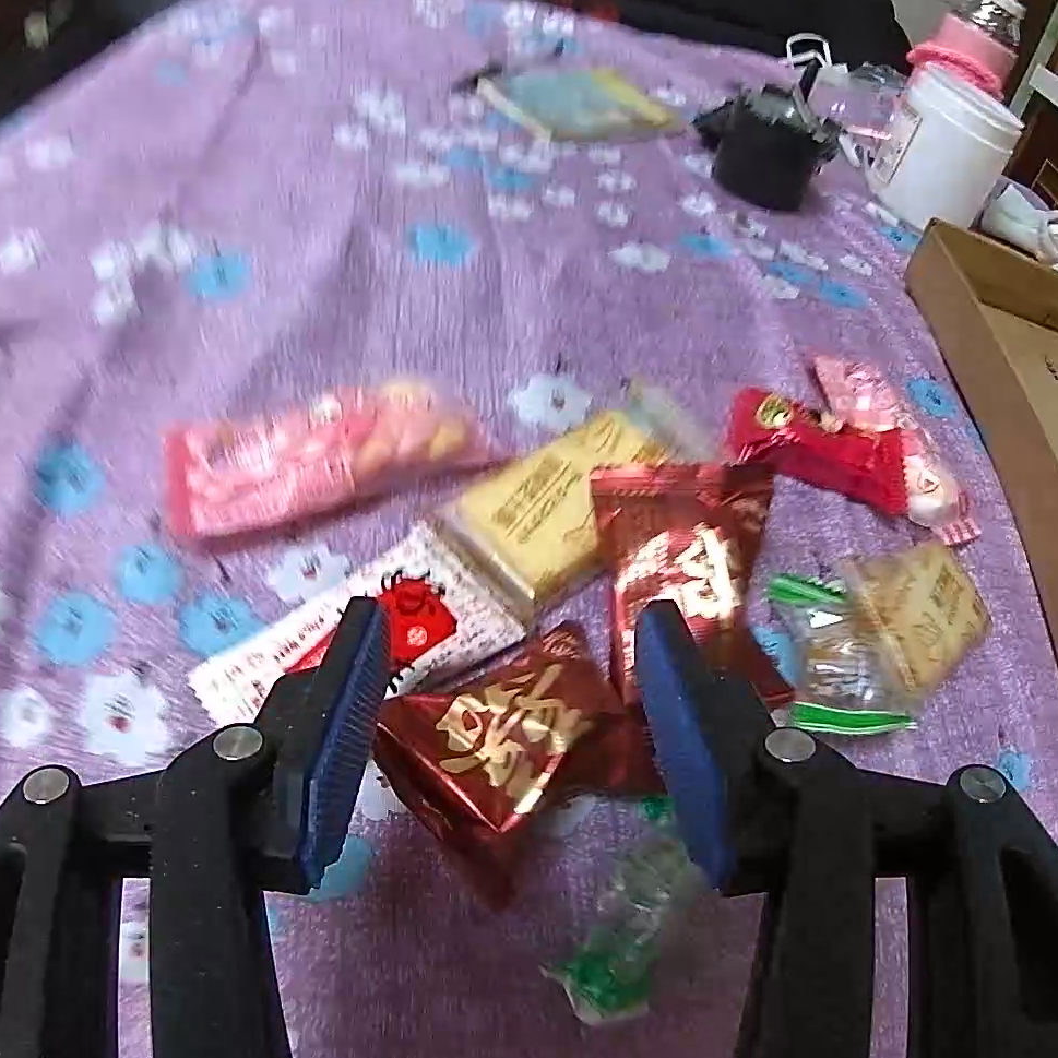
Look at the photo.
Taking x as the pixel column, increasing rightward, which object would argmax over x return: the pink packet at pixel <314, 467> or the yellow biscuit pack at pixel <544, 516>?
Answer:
The yellow biscuit pack.
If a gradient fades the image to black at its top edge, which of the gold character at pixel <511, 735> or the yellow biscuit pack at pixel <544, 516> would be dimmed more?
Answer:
The yellow biscuit pack.
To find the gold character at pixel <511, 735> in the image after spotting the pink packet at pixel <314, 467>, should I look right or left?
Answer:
Right.
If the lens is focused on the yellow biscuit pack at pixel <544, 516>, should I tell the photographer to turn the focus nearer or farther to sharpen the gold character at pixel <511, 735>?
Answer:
Nearer.
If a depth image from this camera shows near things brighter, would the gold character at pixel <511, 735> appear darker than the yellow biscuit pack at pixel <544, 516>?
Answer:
No.
